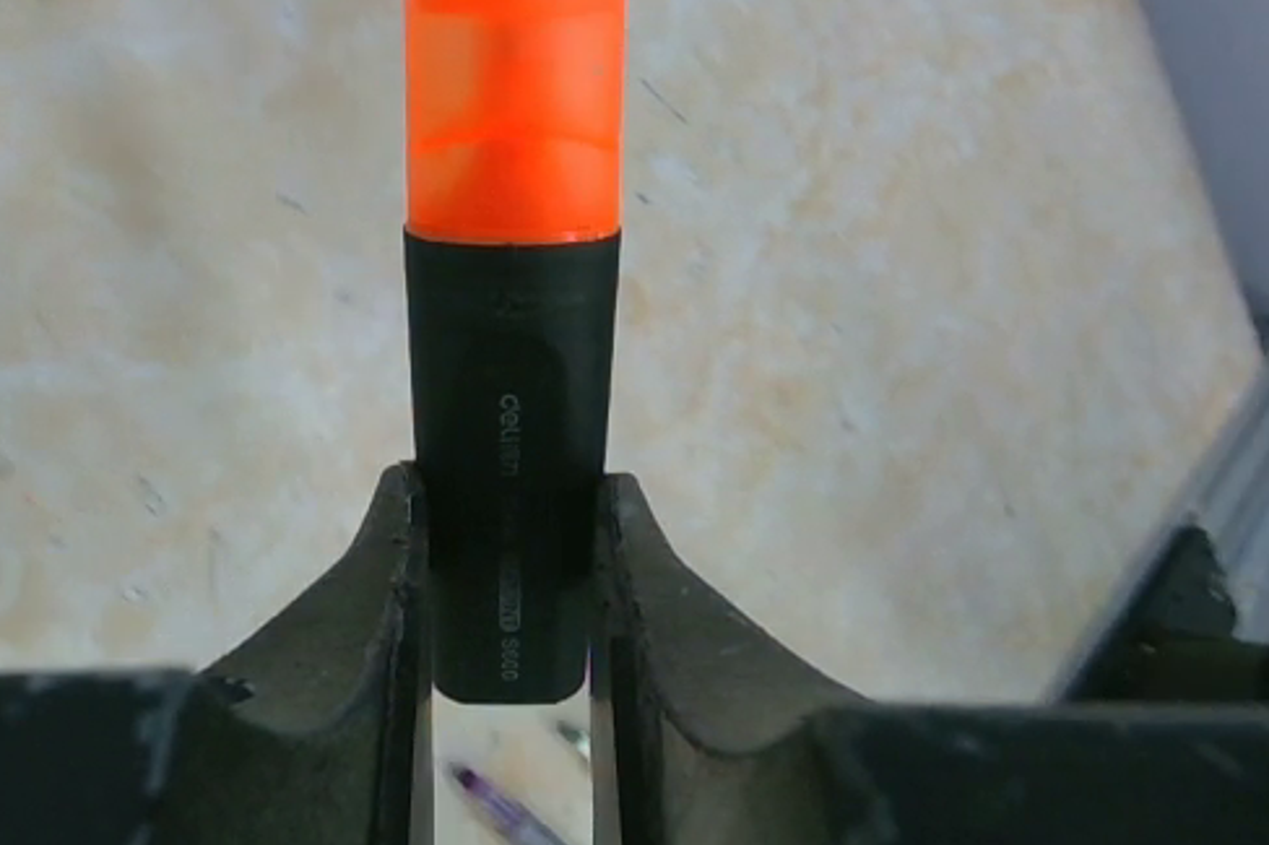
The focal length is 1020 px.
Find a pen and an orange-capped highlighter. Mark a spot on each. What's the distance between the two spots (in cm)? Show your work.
Pen: pixel (508, 815), depth ≈ 31.1 cm
Orange-capped highlighter: pixel (513, 42), depth ≈ 11.3 cm
Offset across the image ≈ 17.4 cm
Depth offset = 31.1 - 11.3 = 19.8 cm
Total distance = sqrt(offset across the image^2 + depth offset^2) = sqrt(17.4^2 + 19.8^2) = 26.4 cm
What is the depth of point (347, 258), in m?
0.302
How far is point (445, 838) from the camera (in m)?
0.306
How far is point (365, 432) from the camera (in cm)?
30.1
